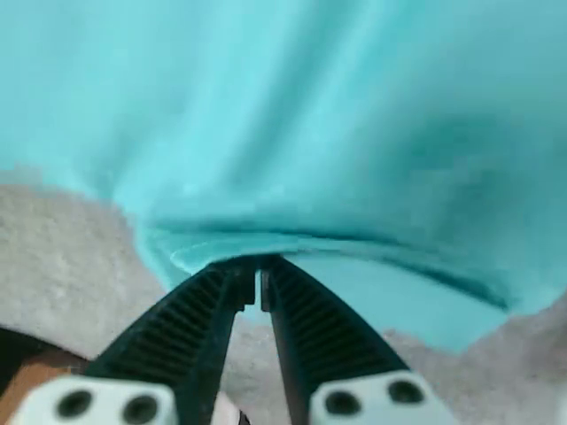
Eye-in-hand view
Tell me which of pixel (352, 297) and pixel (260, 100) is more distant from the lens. pixel (352, 297)
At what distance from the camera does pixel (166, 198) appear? ~5.6 in
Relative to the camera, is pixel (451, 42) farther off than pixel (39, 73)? no
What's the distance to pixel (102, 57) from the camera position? ~4.5 in
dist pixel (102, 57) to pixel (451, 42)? ~3.6 in
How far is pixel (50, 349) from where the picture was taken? ~10.6 in
